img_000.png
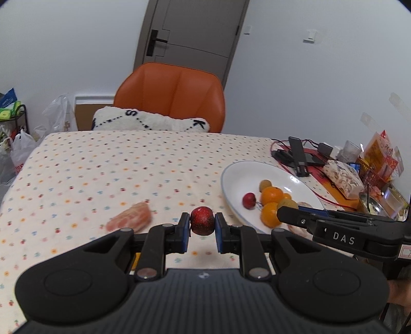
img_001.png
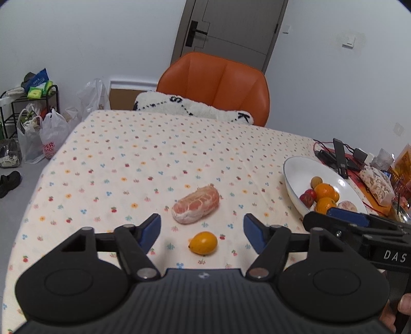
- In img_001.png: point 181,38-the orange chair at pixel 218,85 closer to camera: orange chair at pixel 218,85
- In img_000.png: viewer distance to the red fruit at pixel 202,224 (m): 0.148
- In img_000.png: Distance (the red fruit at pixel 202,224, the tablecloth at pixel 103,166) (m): 0.257
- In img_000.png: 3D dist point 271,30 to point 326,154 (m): 1.139
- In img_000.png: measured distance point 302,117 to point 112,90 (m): 1.483
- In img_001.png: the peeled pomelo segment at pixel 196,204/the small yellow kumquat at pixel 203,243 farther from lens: peeled pomelo segment
